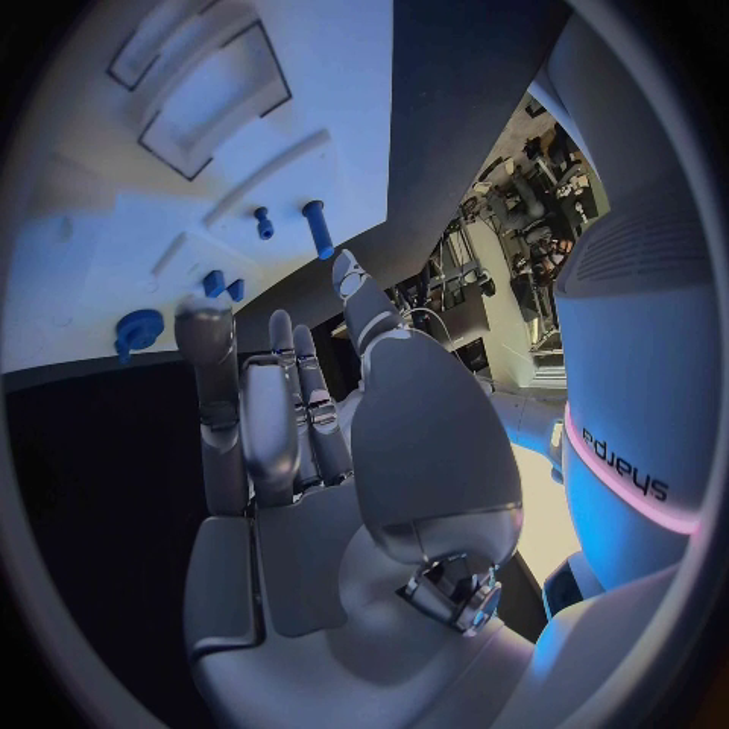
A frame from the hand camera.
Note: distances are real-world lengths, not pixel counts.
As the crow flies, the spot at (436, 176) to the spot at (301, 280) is 9.6 inches.
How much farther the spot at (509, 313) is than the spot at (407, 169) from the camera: 106.2 inches.
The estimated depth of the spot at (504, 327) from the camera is 115.9 inches.
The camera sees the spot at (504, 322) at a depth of 115.4 inches.
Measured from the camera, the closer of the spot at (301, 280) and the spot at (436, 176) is the spot at (436, 176).
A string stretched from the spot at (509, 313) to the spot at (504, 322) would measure 6.0 inches.
